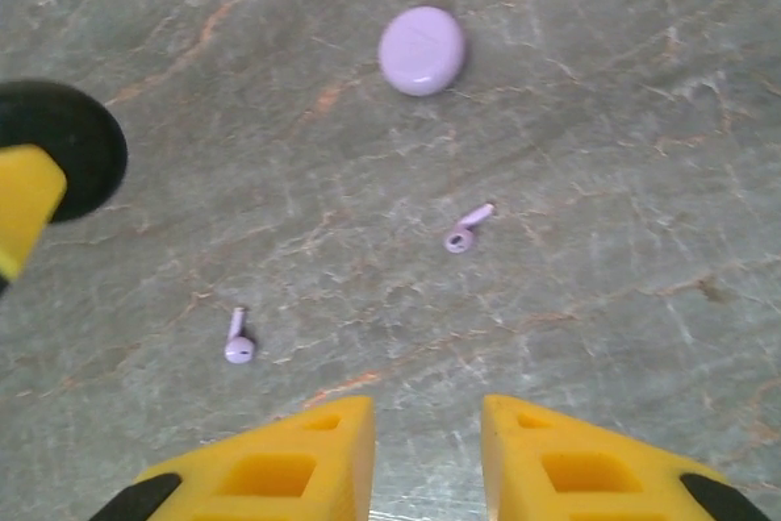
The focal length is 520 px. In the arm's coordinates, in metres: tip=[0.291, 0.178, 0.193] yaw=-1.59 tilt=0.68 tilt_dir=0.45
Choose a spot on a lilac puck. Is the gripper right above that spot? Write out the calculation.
Lilac puck: pixel (421, 49)
Going straight down, the gripper lands at: (548, 340)
Gap right in the picture ≈ -0.060 m
Gap up in the picture ≈ 0.155 m
Picture right, in the arm's axes = (cos(yaw), sin(yaw)) = (cos(-1.59), sin(-1.59)) = (-0.019, -1.000)
Picture up, in the arm's axes = (-sin(yaw), cos(yaw)) = (1.000, -0.019)
Move = gap right × picture right + gap up × picture up = -0.060 × (-0.019, -1.000) + 0.155 × (1.000, -0.019) = (0.156, 0.057) m
Goal = tip + move = (0.291, 0.178) + (0.156, 0.057) = (0.447, 0.235) m
Distance to move = √(0.156² + 0.057²) = 0.166 m
Lined up (within 0.02 m)? 0.166 ≥ 0.02, so no
